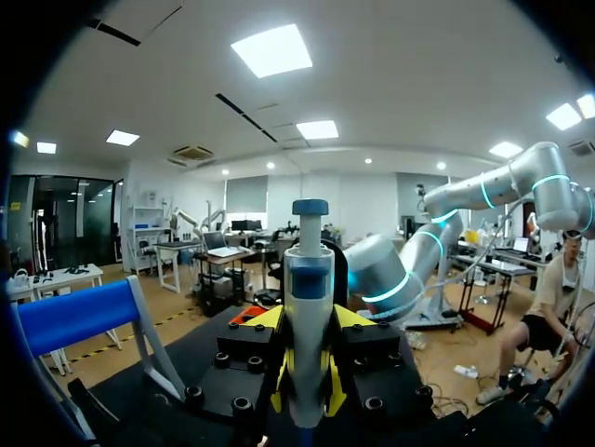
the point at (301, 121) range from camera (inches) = 103.3
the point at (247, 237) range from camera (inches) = 212.9
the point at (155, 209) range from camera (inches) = 145.0
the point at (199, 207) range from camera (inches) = 205.7
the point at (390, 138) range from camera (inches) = 118.1
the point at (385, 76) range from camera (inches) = 56.2
